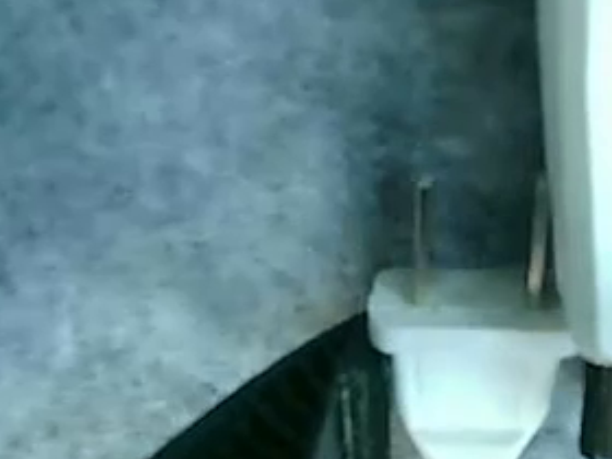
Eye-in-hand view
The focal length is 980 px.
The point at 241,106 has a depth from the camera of 0.110 m.
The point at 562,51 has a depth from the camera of 0.088 m.
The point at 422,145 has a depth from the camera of 0.110 m.
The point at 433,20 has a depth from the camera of 0.103 m.
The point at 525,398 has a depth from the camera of 0.116 m.
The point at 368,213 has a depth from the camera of 0.115 m.
